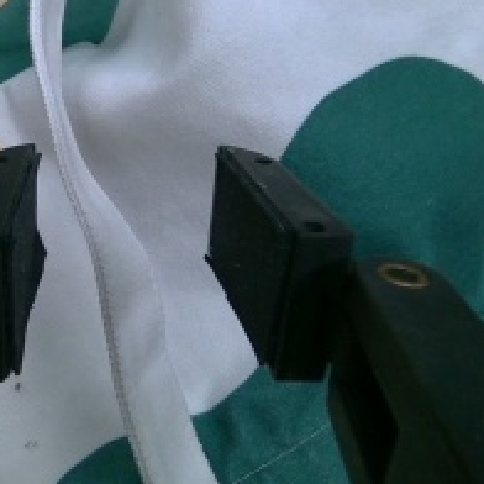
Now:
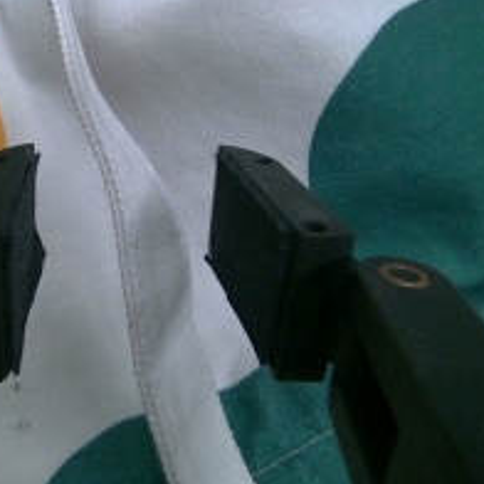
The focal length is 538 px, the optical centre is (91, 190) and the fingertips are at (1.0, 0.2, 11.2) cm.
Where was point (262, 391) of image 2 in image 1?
[235, 413]
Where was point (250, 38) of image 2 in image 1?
[208, 120]
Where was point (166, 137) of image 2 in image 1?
[148, 198]
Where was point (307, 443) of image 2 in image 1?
[274, 458]
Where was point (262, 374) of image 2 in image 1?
[237, 395]
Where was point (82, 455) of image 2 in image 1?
[80, 468]
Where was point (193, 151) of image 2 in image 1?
[170, 209]
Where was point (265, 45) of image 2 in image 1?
[220, 126]
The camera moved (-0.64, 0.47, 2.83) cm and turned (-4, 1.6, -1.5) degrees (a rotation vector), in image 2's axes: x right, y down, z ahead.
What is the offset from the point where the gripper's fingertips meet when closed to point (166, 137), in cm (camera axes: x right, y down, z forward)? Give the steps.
Match in image 1: (148, 198)
Lens distortion: small
Without the rotation = (148, 198) rotated by (4, -1.6, 1.5) degrees = (133, 162)
Disparity in x = 133 − 166 = -33 px
Pixels from centre = 133 − 91 = 42 px
Depth = (focal length × move right − pixels from centre × move ahead) ÷ disparity = (538 × (-0.64) − 42 × 2.83) ÷ (-33) = (-344.32 − 118.86) ÷ (-33) = -463.18 ÷ (-33) = 14.0 cm
Right of the camera = (x − centre x) × depth ÷ focal length = (166 − 91) × 14.0 ÷ 538 = 2.0 cm
Down from the camera = (y − centre y) × depth ÷ focal length = (137 − 190) × 14.0 ÷ 538 = -1.4 cm
Offset = (right, down, depth) − fingertips = (2.0, -1.4, 14.0) − (1.0, 0.2, 11.2) = (1.0, -1.6, 2.8) cm
Would the fingertips close on that exact spot? no
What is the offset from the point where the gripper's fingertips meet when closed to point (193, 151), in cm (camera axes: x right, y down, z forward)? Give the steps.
Match in image 1: (170, 209)
Lens distortion: small
Without the rotation = (170, 209) rotated by (4, -1.6, 1.5) degrees = (155, 173)
Disparity in x = 155 − 193 = -38 px
Pixels from centre = 155 − 91 = 64 px
Depth = (focal length × move right − pixels from centre × move ahead) ÷ disparity = (538 × (-0.64) − 64 × 2.83) ÷ (-38) = (-344.32 − 181.12) ÷ (-38) = -525.44 ÷ (-38) = 13.8 cm
Right of the camera = (x − centre x) × depth ÷ focal length = (193 − 91) × 13.8 ÷ 538 = 2.6 cm
Down from the camera = (y − centre y) × depth ÷ focal length = (151 − 190) × 13.8 ÷ 538 = -1.0 cm
Offset = (right, down, depth) − fingertips = (2.6, -1.0, 13.8) − (1.0, 0.2, 11.2) = (1.6, -1.2, 2.6) cm
Would the fingertips close on that exact spot? no
